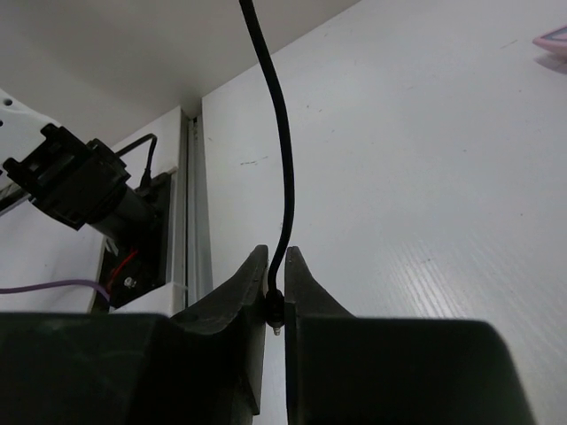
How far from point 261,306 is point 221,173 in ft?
1.22

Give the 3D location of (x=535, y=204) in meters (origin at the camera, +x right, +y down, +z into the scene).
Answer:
(0.172, -0.004, 0.242)

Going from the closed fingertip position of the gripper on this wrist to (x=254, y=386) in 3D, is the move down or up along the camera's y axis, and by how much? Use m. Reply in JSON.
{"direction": "down", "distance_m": 0.022}

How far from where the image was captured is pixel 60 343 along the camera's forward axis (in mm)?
32

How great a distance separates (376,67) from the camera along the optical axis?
0.44m

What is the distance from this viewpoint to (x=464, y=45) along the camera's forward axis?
38.5 cm

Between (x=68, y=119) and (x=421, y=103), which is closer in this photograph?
(x=421, y=103)

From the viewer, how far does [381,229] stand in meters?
0.29

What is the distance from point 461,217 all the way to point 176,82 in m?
0.53

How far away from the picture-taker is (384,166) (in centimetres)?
32.9

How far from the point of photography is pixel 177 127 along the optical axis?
580 millimetres

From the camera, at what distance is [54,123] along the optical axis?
0.33 m

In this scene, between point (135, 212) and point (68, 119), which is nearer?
point (135, 212)

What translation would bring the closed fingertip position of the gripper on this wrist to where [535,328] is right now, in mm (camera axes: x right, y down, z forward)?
(147, 50, 50)

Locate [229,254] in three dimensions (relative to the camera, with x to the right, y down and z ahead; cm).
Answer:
(-6.3, 4.5, 35.1)

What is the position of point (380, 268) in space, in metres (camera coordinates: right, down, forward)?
(0.068, 0.045, 0.267)

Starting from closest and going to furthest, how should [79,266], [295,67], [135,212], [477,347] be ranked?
[477,347] < [135,212] < [79,266] < [295,67]

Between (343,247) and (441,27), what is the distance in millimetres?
323

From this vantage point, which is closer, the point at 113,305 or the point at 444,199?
the point at 444,199

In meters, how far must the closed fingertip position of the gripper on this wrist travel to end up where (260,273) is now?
0.04

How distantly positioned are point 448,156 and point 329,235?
125 millimetres

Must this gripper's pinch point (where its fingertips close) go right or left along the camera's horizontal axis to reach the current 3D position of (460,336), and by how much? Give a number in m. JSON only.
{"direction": "right", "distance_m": 0.022}

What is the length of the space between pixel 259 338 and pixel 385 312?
17.4 centimetres

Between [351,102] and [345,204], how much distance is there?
6.12 inches

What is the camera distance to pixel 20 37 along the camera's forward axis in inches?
20.16

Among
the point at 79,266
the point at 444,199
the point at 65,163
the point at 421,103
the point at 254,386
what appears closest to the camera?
the point at 254,386

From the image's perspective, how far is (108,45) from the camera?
54.5cm
